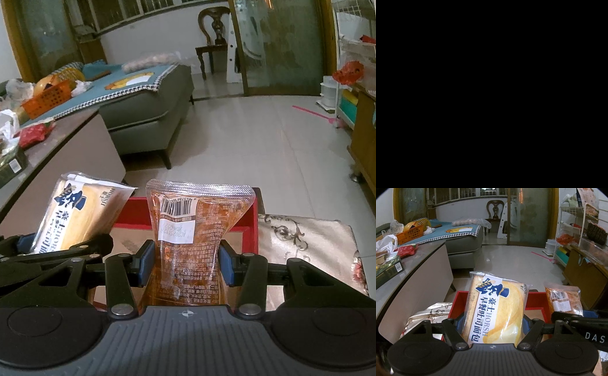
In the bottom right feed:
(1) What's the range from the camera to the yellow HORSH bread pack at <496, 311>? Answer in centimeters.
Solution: 12.7
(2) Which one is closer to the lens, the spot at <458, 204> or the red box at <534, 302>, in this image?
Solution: red box at <534, 302>
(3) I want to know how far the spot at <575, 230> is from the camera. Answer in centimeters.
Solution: 64.1
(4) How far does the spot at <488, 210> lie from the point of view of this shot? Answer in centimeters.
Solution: 221.0
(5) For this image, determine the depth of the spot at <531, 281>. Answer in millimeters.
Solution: 895
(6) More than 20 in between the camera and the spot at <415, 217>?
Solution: Yes.
